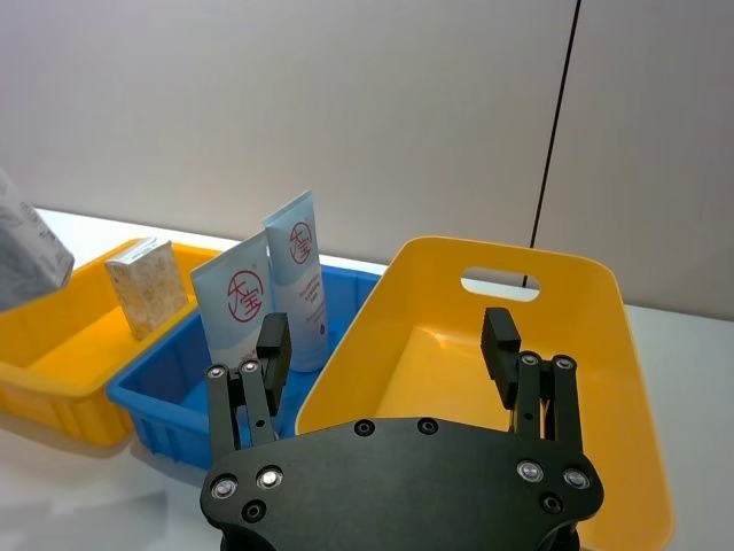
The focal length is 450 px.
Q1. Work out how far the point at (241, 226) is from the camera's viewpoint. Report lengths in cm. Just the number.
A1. 72.2

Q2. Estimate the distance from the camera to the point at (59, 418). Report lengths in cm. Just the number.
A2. 38.3

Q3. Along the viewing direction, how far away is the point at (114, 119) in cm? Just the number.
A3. 68.4

